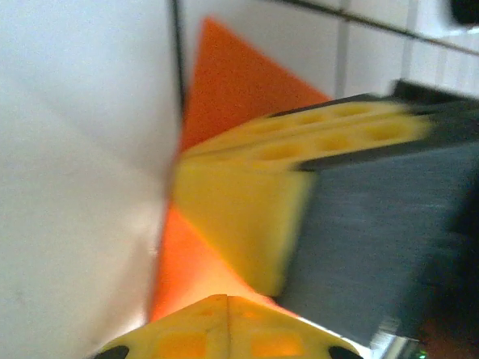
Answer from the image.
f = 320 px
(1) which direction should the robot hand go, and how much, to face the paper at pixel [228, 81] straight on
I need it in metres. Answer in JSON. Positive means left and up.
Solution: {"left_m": 0.00, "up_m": 0.06}
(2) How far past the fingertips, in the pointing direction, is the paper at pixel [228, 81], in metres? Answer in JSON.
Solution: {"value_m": 0.04}
